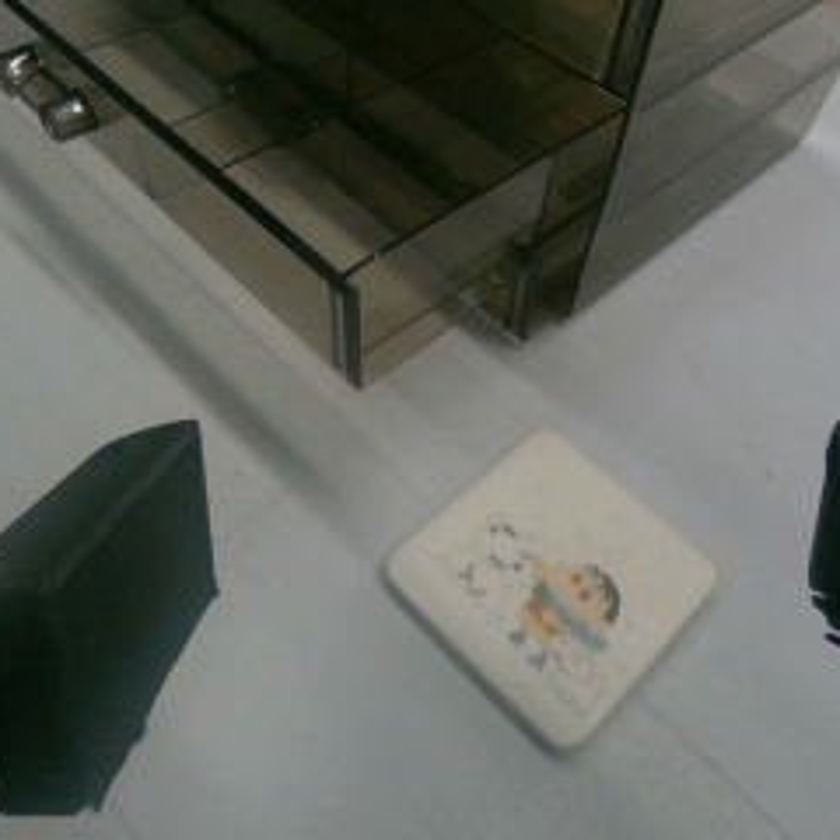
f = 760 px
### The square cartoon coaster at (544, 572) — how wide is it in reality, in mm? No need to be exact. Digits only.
57

